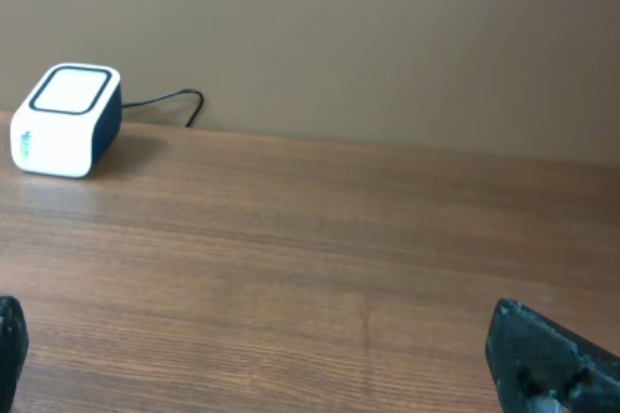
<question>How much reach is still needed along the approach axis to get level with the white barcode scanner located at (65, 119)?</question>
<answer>0.387 m</answer>
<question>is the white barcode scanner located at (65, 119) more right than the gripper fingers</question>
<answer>No</answer>
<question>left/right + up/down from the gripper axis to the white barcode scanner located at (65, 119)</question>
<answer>0.200 m to the left, 0.110 m down</answer>
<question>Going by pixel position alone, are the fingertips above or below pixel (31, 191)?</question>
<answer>Below</answer>
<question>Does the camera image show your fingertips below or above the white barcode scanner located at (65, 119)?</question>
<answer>Below</answer>
